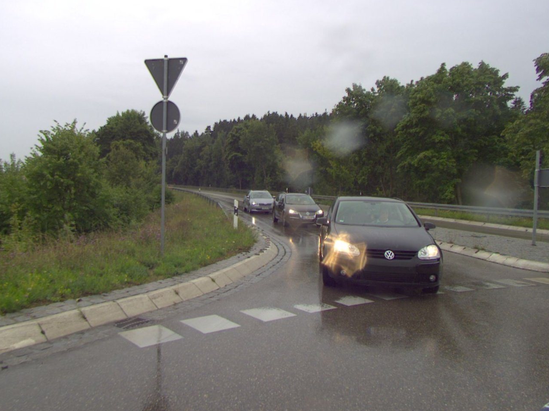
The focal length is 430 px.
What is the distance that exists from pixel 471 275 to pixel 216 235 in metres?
5.98

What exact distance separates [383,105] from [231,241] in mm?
37292

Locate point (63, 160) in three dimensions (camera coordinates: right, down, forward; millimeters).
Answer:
(-7845, -1624, 14991)

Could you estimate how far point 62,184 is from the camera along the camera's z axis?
1509 centimetres

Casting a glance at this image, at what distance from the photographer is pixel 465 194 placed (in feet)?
125

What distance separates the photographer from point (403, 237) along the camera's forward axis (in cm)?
634

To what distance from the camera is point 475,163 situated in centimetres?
4399

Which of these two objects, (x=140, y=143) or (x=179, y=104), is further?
(x=140, y=143)

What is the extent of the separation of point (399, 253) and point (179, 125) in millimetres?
4336

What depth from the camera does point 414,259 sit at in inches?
250

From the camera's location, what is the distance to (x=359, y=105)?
44.4m

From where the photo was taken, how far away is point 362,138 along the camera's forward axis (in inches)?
1789

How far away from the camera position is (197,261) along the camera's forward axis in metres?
7.72

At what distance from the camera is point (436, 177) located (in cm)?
3766

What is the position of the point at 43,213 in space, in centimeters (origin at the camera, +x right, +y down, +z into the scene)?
(-995, 37, 1735)

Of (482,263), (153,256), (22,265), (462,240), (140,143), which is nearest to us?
(22,265)

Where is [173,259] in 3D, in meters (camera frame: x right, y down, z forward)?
(-1.77, 0.91, 7.37)

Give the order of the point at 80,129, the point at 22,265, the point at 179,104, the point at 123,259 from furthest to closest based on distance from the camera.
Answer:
the point at 80,129, the point at 179,104, the point at 123,259, the point at 22,265

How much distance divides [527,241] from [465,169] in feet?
87.5

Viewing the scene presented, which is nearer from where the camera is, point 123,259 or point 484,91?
point 123,259

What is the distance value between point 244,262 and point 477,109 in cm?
3300

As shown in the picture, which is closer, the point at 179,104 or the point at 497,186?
the point at 179,104

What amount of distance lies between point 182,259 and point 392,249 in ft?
11.1
